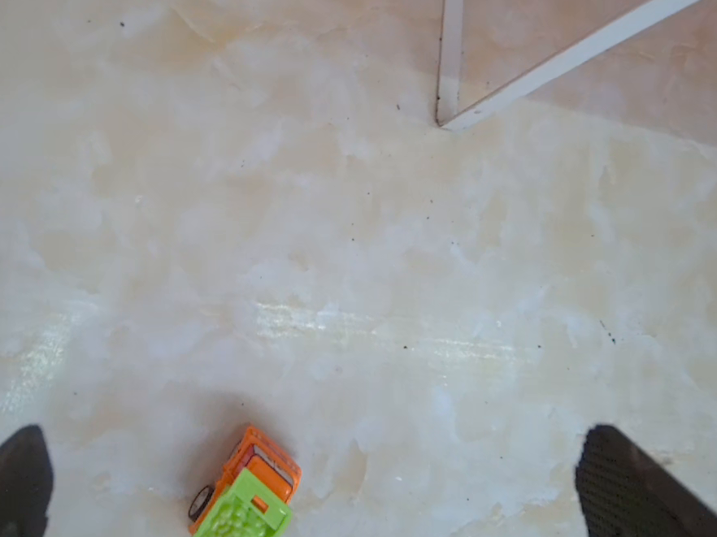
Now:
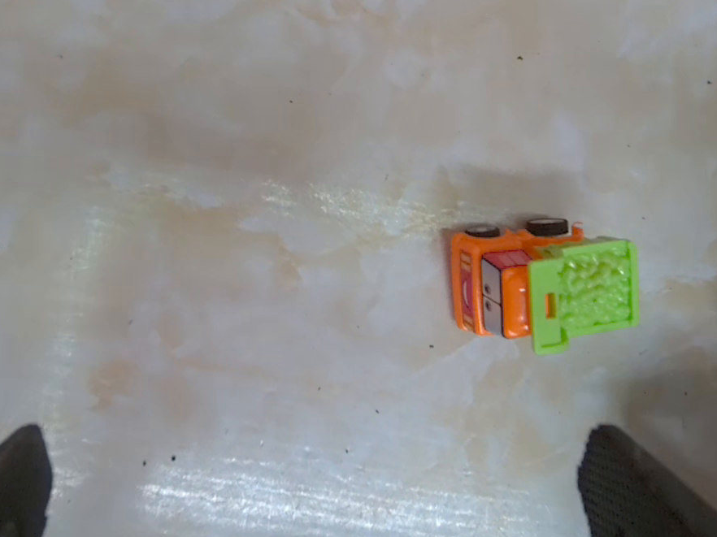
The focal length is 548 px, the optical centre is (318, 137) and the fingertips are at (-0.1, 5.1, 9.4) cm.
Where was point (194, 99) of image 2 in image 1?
[172, 412]
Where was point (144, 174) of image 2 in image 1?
[136, 477]
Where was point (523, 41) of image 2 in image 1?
[406, 334]
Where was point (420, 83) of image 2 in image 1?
[335, 376]
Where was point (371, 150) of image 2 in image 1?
[301, 434]
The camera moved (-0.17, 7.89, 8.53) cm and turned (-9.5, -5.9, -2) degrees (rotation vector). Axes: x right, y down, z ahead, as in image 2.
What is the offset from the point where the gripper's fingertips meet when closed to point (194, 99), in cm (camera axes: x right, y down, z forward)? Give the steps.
Same point in image 1: (172, 412)
Lens distortion: small, but non-square pixels can throw off triangulation
Estimated depth ≈ 16.9 cm
Right of the camera = (x − centre x) × depth ÷ focal length = (194 − 318) × 16.9 ÷ 548 = -3.8 cm
Down from the camera = (y − centre y) × depth ÷ focal length = (99 − 137) × 16.9 ÷ 548 = -1.2 cm
Offset = (right, down, depth) − fingertips = (-3.8, -1.2, 16.9) − (-0.1, 5.1, 9.4) = (-3.7, -6.3, 7.5) cm
Between the fingers? no
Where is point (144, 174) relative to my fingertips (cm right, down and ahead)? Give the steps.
Same point in image 1: (136, 477)
Lens distortion: small, but non-square pixels can throw off triangulation
Estimated depth ≈ 16.6 cm
Right of the camera = (x − centre x) × depth ÷ focal length = (144 − 318) × 16.6 ÷ 548 = -5.3 cm
Down from the camera = (y − centre y) × depth ÷ focal length = (174 − 137) × 16.6 ÷ 548 = 1.1 cm
Offset = (right, down, depth) − fingertips = (-5.3, 1.1, 16.6) − (-0.1, 5.1, 9.4) = (-5.2, -4.0, 7.2) cm
Between the fingers? no
